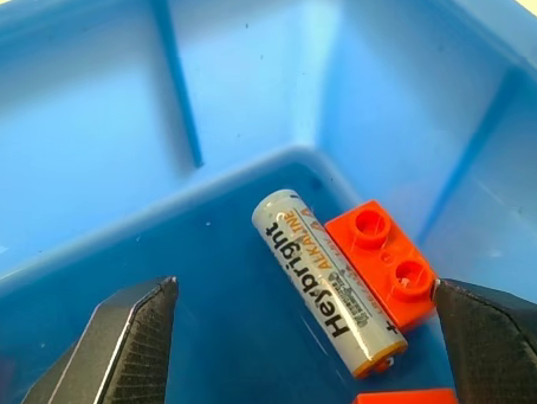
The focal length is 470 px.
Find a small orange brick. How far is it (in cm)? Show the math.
Pixel: (382, 263)
Edge pixels: (351, 210), (427, 315)
Apparent span = sqrt((427 - 351)^2 + (315 - 210)^2) = 130 px
Real span: about 3.2 cm
Distance = focal length * real span / apparent span = 470 * 3.2 / 130 = 11.6 cm
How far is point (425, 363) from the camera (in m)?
0.113
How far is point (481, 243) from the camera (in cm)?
9.5
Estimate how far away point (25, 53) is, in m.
0.087
